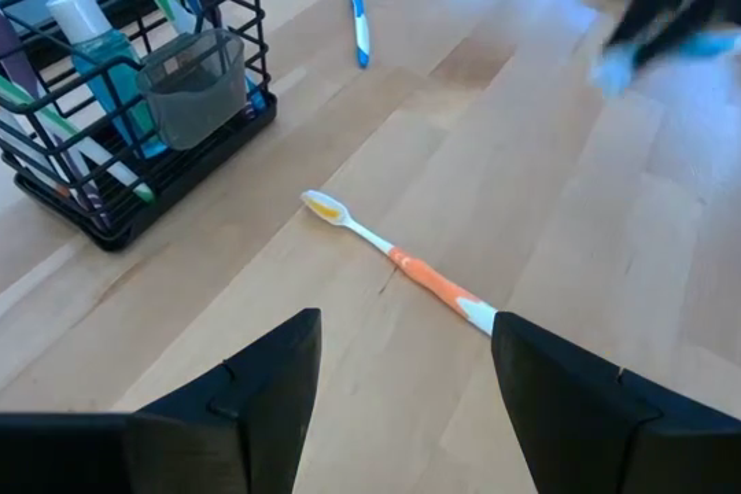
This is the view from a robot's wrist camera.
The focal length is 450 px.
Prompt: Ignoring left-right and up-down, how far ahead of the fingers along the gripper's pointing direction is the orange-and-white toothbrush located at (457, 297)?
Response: Approximately 13.9 centimeters

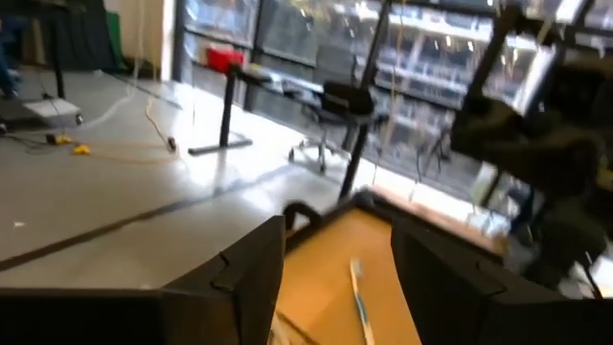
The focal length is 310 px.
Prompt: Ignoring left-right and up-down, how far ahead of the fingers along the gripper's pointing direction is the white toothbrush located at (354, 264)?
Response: Approximately 32.1 centimeters

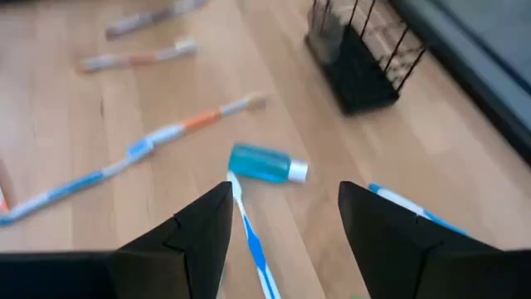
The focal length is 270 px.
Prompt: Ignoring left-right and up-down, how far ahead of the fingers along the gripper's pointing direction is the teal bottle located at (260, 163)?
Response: Approximately 18.6 centimeters

